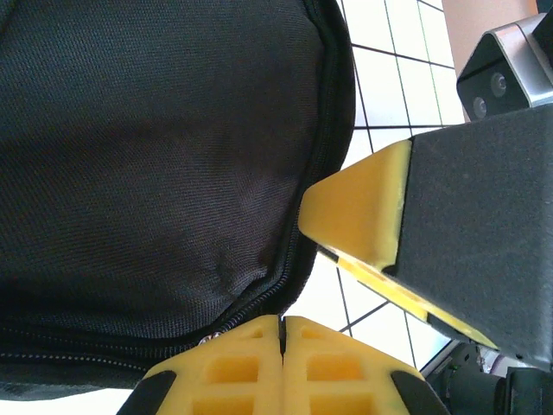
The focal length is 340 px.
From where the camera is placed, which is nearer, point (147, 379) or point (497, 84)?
point (147, 379)

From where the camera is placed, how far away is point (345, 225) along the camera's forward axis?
94 millimetres

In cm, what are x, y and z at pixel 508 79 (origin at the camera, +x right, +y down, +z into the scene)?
(9.6, -5.4, 13.9)

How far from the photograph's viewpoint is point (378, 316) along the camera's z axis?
1.221 ft

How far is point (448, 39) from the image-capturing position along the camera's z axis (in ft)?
1.909

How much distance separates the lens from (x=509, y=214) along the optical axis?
0.077 m

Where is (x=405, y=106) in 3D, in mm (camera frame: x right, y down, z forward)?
(178, -140, 464)

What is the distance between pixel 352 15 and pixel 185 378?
0.448 metres

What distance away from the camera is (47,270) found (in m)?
0.098

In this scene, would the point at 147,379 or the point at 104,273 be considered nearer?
the point at 147,379

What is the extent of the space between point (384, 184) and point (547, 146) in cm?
3.7

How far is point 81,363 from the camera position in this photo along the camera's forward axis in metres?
0.099

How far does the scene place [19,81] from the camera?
10.6cm

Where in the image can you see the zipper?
(290,249)

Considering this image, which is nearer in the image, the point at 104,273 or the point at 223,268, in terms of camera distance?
the point at 104,273

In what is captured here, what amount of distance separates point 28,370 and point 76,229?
4.0cm

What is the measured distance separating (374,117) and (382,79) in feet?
0.195

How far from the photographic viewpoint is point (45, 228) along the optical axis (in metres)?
0.100
